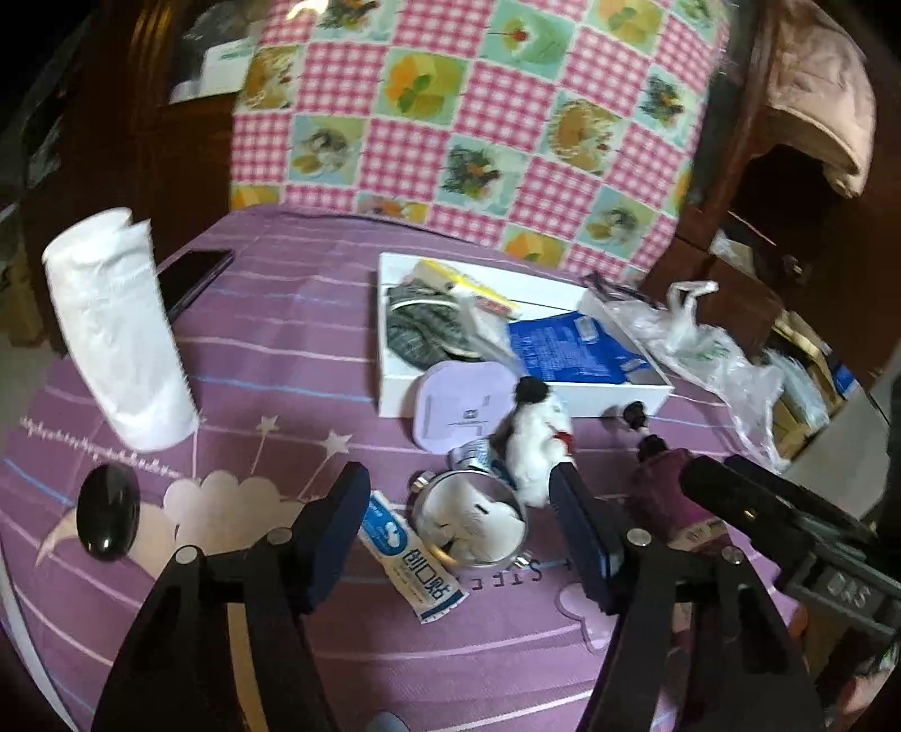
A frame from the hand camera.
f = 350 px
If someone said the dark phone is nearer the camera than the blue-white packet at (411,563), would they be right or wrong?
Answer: Wrong.
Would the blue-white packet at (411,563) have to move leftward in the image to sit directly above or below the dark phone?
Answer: Yes.
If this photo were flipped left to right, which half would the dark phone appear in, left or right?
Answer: Right.
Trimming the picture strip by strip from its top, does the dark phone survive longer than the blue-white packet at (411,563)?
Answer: No.
